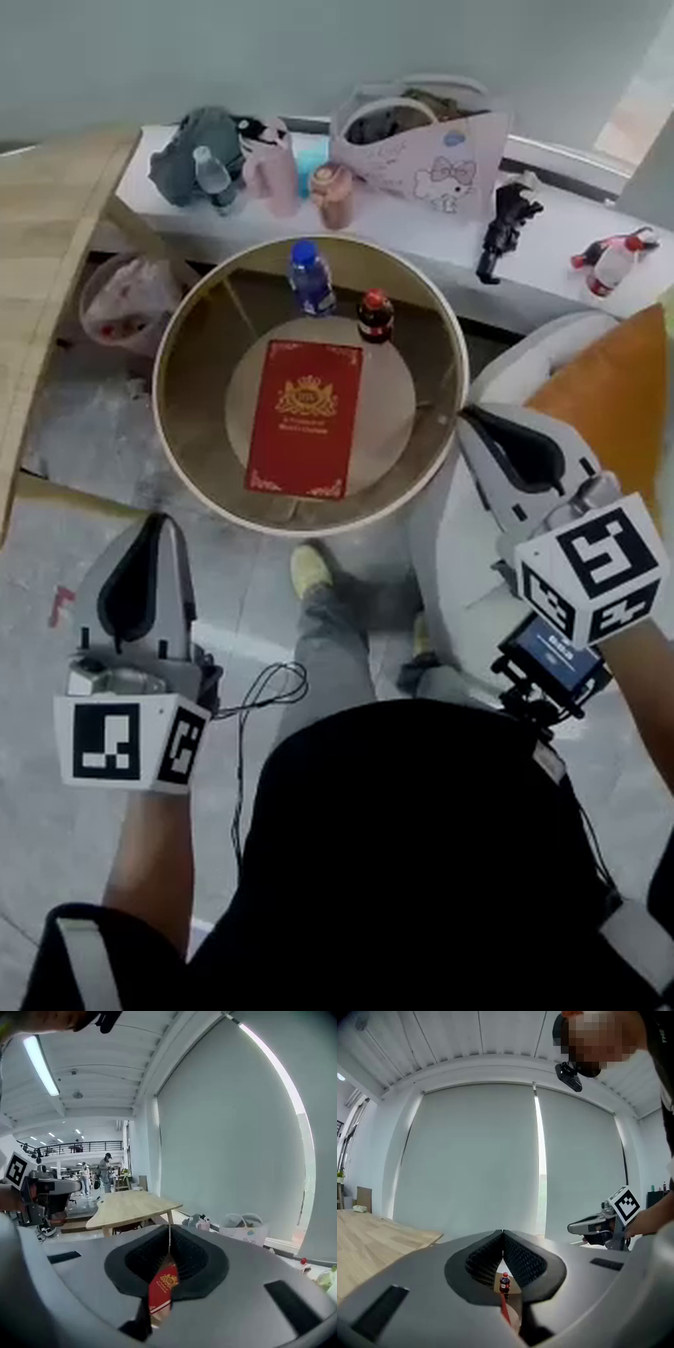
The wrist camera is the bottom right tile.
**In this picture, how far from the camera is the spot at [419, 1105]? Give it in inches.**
The camera is separated from the spot at [419, 1105] by 38.1 in.

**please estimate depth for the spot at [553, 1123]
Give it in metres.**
The distance between the lens and the spot at [553, 1123] is 1.037 m.

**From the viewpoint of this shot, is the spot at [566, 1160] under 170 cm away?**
Yes.

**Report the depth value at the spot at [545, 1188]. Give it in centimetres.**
In this image, the depth of the spot at [545, 1188] is roughly 96.1 cm.

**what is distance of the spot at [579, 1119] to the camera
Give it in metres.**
The spot at [579, 1119] has a depth from the camera of 1.078 m.

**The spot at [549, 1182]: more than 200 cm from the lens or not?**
No.

